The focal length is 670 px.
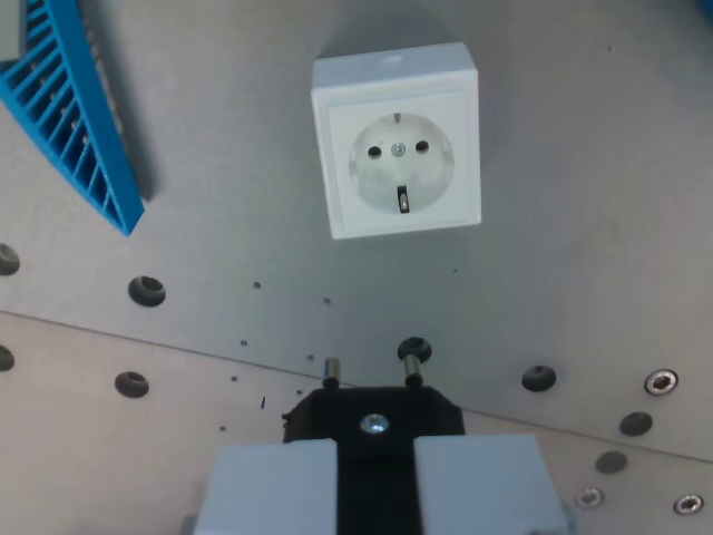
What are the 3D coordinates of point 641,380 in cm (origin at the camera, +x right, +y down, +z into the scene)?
(15.2, 5.8, 36.9)

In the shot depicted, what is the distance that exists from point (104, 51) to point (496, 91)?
0.167 metres

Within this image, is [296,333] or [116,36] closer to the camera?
[116,36]

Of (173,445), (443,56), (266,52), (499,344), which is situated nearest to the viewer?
(443,56)

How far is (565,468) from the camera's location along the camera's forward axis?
400mm

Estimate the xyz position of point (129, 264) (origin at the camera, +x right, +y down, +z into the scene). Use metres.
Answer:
(-0.113, -0.004, 0.333)

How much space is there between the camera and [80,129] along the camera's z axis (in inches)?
10.78

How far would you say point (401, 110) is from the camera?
246 mm

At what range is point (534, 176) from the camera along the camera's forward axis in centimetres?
31.2

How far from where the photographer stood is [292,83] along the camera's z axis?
11.45 inches

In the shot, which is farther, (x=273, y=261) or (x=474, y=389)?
(x=474, y=389)

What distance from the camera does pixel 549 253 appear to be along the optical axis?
33.1cm

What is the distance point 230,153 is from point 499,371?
0.598ft

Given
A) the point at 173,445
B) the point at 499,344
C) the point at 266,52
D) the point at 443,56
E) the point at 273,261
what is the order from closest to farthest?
1. the point at 443,56
2. the point at 266,52
3. the point at 273,261
4. the point at 499,344
5. the point at 173,445

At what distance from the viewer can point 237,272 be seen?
335 mm

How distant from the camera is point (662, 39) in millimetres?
284

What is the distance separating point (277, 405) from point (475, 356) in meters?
0.112

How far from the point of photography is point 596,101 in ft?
0.970

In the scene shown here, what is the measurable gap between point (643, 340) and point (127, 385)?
0.277 meters

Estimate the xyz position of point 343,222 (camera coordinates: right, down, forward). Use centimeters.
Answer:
(-0.7, -2.0, 26.7)

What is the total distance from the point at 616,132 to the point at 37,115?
0.245 metres

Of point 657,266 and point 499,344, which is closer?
point 657,266

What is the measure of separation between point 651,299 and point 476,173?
0.470ft
